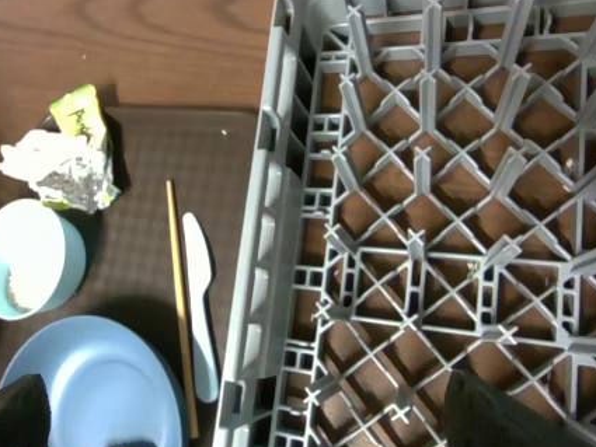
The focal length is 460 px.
You're trying to reach the blue plate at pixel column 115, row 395. Move left or right?
A. left B. right
=> A
What is the depth value of the blue plate?
A. 0.234 m B. 0.789 m C. 1.449 m D. 0.430 m
=> D
